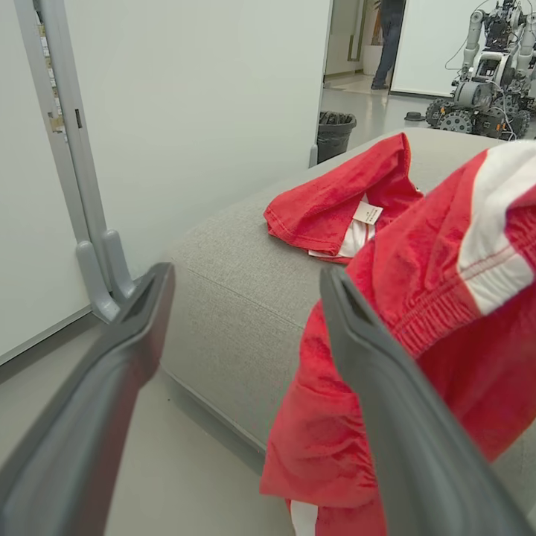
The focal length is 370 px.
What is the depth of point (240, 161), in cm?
111.8
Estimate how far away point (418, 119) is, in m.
2.941
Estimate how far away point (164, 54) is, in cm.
78.4
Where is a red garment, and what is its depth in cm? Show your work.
Location: (310, 213)
Endpoints: (281, 239), (407, 171)
Span in pixels = √((407 − 281)² + (239 − 171)²) = 143 px
True span ≈ 17.6 cm
Distance = focal length × true span ÷ span in pixels = 370 × 17.6 ÷ 143 = 45.5 cm
